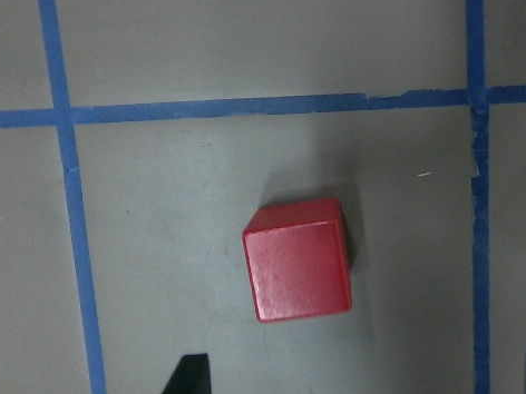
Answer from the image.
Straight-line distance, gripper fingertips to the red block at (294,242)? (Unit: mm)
Around 101 millimeters, I'd say.
